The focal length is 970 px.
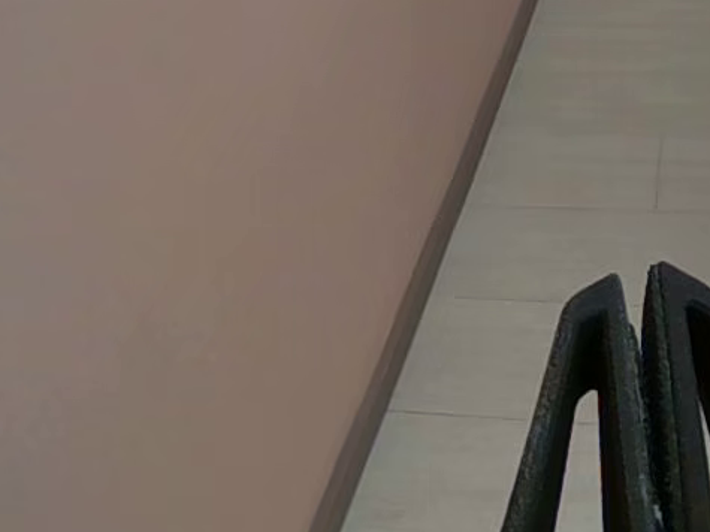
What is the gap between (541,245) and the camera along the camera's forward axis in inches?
49.66

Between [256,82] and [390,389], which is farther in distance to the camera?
[390,389]

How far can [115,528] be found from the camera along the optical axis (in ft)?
1.996

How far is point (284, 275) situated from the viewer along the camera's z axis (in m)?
0.828

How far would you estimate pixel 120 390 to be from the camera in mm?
609

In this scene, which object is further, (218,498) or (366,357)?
(366,357)

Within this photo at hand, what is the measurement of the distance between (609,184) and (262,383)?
726 mm

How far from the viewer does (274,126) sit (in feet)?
2.638

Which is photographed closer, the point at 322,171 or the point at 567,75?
the point at 322,171

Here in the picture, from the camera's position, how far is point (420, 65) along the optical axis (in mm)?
1173

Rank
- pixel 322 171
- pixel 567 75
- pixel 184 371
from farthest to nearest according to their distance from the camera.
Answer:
pixel 567 75 → pixel 322 171 → pixel 184 371

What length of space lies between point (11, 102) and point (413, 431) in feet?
2.017

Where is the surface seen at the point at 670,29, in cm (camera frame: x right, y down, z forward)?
(56.6, -42.9, 172.3)

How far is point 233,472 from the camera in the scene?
74.9cm

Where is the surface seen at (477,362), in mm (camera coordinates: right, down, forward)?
(140, 108, 1102)

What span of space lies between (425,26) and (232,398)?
0.603 meters

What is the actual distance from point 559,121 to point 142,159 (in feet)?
3.272

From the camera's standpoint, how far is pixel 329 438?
3.054ft

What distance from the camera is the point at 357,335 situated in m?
0.995

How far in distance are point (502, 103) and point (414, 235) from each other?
493 mm

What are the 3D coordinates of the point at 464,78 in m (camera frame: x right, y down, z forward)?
(0.156, -0.260, 1.382)

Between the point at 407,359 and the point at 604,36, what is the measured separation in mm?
889

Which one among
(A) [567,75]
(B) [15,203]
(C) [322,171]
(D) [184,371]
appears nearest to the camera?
(B) [15,203]
